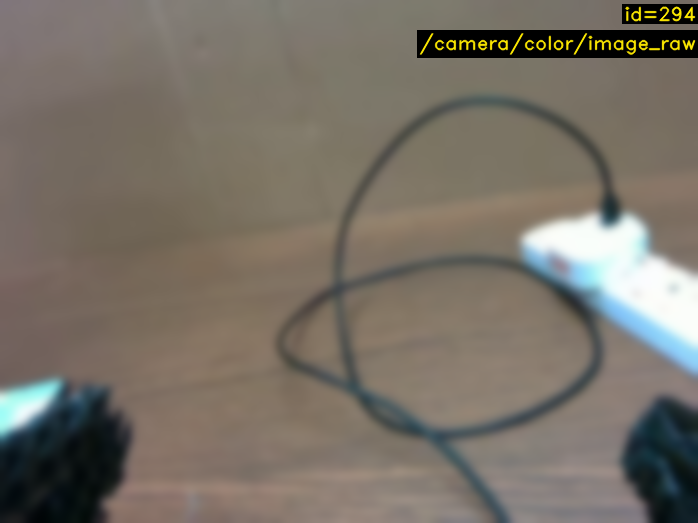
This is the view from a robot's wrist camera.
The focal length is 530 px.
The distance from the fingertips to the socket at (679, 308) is 31.4 centimetres.
